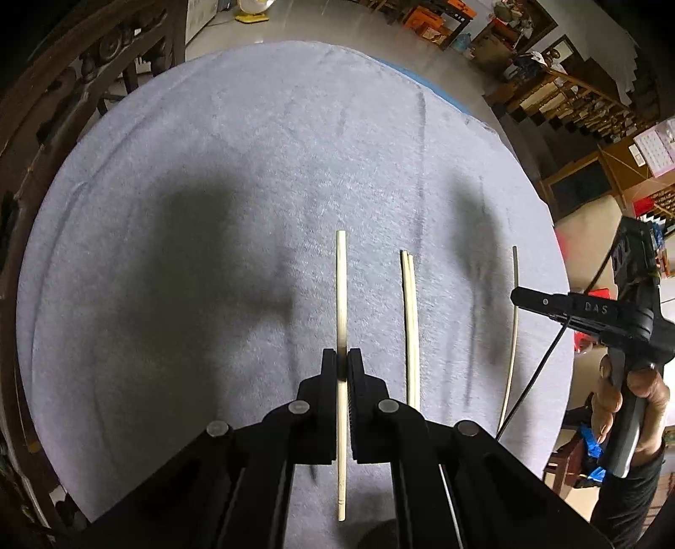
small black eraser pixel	Not in the image.
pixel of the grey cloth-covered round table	(211, 169)
